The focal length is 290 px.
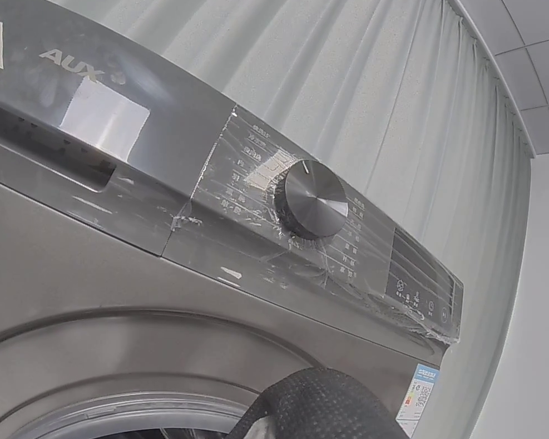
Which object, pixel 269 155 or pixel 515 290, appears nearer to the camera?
pixel 269 155

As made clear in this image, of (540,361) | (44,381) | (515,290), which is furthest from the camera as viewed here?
(515,290)

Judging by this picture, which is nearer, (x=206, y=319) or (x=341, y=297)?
(x=206, y=319)

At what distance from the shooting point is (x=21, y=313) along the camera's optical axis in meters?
0.133

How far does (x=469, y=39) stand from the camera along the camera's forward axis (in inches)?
69.07

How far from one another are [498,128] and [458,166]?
95.0 centimetres

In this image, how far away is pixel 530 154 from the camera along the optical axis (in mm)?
2447

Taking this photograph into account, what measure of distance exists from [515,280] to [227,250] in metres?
2.771

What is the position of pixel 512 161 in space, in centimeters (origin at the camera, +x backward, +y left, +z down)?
(-199.7, -196.6, -55.7)

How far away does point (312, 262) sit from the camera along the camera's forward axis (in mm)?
216

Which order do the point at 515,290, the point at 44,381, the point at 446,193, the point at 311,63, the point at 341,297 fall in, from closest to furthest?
the point at 44,381 < the point at 341,297 < the point at 311,63 < the point at 446,193 < the point at 515,290

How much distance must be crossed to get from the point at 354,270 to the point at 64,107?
9.42 inches

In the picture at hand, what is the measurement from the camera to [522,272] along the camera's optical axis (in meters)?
2.017

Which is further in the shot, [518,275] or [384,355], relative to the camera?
[518,275]

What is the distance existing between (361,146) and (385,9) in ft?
2.668

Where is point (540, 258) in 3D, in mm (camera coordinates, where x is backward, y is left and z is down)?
(-1943, -2329, 250)

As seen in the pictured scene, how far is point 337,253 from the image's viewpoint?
0.232 meters

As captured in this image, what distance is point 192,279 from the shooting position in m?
0.181

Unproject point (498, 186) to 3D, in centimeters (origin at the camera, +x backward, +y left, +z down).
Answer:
(-174.7, -158.4, -29.2)

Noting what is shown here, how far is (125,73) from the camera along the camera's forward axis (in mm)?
170

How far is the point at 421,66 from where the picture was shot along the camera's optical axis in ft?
4.252

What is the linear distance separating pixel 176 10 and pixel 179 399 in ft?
2.904

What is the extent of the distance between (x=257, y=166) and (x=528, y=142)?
11.313 ft
